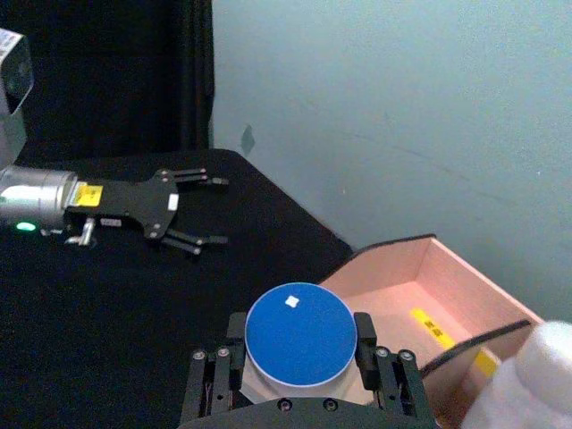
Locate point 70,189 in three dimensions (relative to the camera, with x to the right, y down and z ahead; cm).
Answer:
(-20.1, -2.4, 32.9)

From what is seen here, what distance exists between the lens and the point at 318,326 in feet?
0.49

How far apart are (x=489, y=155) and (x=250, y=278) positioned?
1.030ft

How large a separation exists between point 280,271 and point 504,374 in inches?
13.08

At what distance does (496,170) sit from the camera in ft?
1.14

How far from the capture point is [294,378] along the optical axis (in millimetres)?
138

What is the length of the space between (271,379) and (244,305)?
0.29 meters

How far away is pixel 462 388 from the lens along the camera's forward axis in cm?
25.8

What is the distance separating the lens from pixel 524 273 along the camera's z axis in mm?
341

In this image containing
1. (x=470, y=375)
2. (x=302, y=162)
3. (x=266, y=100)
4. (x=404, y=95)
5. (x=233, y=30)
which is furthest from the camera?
(x=233, y=30)

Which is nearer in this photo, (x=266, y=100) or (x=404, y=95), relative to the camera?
(x=404, y=95)

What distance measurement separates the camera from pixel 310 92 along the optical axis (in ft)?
1.92

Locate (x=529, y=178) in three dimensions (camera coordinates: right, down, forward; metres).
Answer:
(0.226, -0.034, 0.321)

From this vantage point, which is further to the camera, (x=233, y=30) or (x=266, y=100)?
(x=233, y=30)

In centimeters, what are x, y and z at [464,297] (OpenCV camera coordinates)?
(16.1, 7.4, 31.1)

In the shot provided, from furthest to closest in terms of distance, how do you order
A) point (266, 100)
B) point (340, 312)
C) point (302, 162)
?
point (266, 100)
point (302, 162)
point (340, 312)

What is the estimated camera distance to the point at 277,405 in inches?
4.00

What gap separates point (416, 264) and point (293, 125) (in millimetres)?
381

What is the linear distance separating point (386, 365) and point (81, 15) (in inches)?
35.61

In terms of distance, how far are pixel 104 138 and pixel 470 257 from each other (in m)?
0.84

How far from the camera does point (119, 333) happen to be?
37.1 centimetres

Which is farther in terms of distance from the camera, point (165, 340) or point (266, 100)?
point (266, 100)

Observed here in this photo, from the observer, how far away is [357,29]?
470 mm
